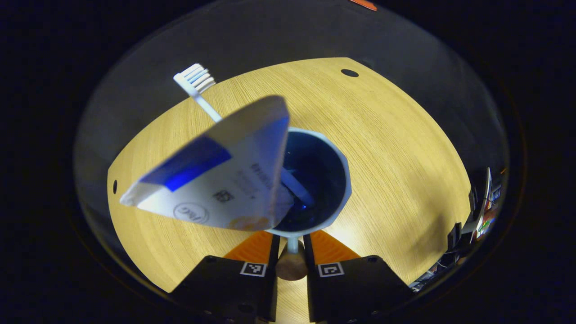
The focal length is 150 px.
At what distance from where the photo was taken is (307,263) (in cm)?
7.3

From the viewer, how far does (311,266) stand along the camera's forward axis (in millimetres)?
67

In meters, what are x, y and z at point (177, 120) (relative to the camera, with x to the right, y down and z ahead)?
(-0.282, -0.131, 0.274)

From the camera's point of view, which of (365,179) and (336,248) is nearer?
(336,248)

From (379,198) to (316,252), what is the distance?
0.179m

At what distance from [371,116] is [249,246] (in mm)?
334

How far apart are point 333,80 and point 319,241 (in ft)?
1.283

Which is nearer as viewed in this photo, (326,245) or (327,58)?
(326,245)

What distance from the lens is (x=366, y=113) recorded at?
26.5 centimetres

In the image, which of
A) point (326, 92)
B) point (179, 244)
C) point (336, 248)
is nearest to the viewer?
point (336, 248)

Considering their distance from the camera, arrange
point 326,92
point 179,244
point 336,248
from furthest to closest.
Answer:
1. point 326,92
2. point 179,244
3. point 336,248

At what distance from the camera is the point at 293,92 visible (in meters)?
0.288

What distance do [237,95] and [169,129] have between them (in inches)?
8.05

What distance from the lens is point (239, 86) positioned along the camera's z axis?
29.5 centimetres

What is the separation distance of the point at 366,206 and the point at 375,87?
372mm

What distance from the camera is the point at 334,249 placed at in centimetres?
8.2

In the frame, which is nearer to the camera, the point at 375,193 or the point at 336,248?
the point at 336,248

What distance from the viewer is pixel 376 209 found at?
0.194 meters

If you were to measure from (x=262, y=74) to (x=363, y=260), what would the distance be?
0.434 meters

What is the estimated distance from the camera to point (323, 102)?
276 millimetres

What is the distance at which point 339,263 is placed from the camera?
0.064m

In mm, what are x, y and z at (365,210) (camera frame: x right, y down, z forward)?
(124, 82, 195)

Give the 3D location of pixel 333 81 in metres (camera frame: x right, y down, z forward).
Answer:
(0.119, -0.245, 0.301)
